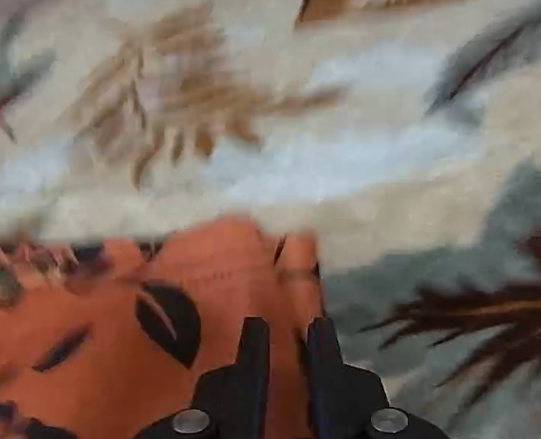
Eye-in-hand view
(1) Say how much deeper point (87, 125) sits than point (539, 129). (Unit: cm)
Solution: 5.6 centimetres.
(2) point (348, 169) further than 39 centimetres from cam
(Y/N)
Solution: N.
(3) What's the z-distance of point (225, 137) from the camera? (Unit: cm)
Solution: 22.7 centimetres.
